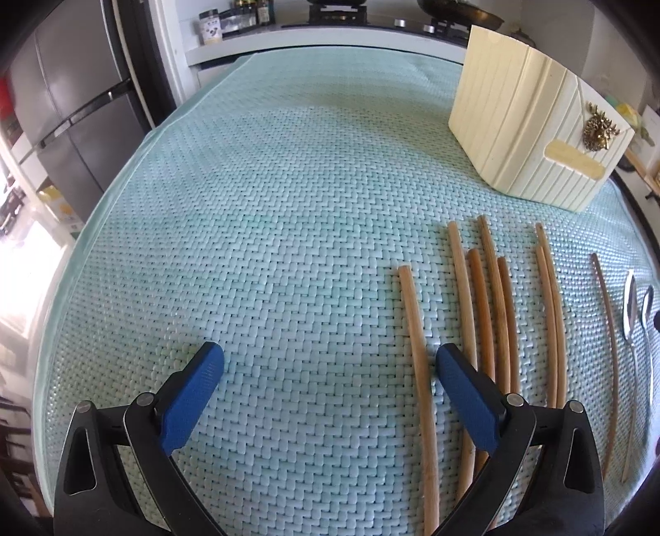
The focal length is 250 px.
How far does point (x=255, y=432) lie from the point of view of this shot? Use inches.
3.7 in
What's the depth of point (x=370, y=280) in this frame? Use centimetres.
13.2 cm
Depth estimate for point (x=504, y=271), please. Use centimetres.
13.0 cm
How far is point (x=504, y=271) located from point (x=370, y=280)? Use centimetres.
8.6 cm
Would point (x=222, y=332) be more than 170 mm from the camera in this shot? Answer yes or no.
no
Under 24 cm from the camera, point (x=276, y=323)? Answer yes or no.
yes
